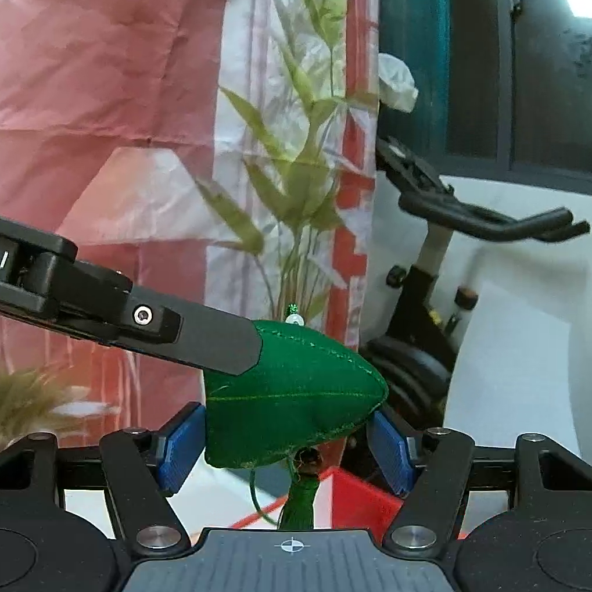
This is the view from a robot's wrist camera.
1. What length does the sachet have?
It's about 6 centimeters long.
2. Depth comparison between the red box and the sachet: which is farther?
That's the red box.
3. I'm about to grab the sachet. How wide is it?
My estimate is 4 centimeters.
